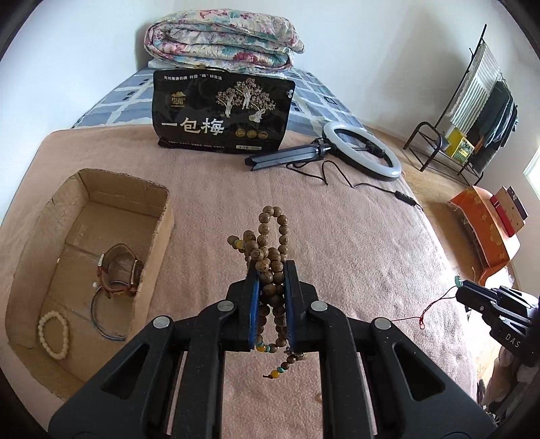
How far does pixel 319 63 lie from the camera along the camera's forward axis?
47.38 inches

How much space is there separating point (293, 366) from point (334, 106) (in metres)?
0.922

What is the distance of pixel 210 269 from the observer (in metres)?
0.231

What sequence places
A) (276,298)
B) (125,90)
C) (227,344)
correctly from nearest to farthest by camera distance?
(227,344) < (276,298) < (125,90)

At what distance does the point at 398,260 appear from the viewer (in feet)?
1.024

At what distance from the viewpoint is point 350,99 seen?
1.456 metres

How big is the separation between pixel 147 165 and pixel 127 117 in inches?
9.73

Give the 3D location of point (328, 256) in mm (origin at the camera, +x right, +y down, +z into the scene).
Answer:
(82, 61, 285)

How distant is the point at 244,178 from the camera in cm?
34.2

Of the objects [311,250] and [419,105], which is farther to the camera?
[419,105]

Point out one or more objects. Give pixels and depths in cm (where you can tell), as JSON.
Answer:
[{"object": "wooden bead necklace", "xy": [267, 243]}, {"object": "orange box", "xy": [486, 230]}, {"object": "folded quilt", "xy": [223, 41], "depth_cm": 67.7}, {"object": "cardboard box", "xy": [159, 230], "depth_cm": 17.8}, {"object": "white bead bracelet", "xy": [54, 331]}, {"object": "red cord", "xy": [421, 320]}]

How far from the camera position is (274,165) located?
373 mm

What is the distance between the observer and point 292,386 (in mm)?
165

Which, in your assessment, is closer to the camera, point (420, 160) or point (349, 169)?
point (349, 169)

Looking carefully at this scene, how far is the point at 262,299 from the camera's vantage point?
105 mm

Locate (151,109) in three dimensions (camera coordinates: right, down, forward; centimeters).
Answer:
(-31.7, -27.5, 43.5)

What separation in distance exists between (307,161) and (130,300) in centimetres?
38.2

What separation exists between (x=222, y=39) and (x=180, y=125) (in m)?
0.723
